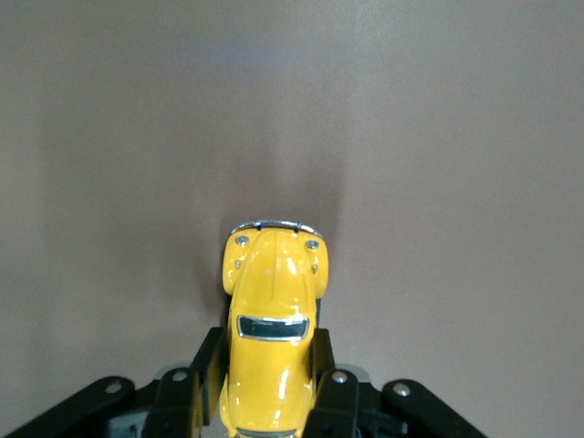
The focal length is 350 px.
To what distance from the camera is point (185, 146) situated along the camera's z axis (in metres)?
0.16

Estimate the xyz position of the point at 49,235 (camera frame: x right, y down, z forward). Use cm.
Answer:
(-11.4, 0.7, 16.3)

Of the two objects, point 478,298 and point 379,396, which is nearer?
point 379,396

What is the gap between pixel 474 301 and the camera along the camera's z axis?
0.624 feet

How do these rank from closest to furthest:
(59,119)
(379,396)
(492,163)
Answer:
(379,396) < (59,119) < (492,163)

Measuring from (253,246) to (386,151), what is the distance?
0.08 meters

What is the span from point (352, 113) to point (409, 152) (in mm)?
34

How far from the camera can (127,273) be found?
0.554 feet

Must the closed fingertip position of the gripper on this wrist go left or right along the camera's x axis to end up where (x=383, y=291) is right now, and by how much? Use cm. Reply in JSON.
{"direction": "right", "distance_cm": 5.7}

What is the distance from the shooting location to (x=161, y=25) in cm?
15.4

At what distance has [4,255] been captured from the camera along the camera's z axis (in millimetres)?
162

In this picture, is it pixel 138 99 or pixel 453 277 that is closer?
pixel 138 99

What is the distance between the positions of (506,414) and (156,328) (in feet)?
0.67

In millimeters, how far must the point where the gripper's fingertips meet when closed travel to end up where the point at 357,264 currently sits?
59

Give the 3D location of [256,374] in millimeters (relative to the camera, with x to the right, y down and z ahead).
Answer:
(-15, 60, 137)

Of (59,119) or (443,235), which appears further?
(443,235)

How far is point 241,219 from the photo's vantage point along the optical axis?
0.560ft

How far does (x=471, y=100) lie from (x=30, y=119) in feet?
0.68

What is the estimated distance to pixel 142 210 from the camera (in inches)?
6.50

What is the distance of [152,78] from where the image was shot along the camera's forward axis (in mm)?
157

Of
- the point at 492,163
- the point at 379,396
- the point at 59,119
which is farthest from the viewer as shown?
the point at 492,163

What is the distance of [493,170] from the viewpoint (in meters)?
0.18

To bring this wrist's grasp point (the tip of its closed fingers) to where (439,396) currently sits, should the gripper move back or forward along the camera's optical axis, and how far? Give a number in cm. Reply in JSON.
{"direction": "forward", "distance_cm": 3.3}

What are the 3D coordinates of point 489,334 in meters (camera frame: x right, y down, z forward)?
(0.108, 0.063, 0.194)

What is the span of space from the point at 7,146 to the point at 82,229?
47 mm

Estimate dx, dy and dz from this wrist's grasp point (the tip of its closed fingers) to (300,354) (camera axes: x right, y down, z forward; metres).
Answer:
(0.013, -0.006, -0.024)

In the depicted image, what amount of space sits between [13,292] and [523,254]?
257 millimetres
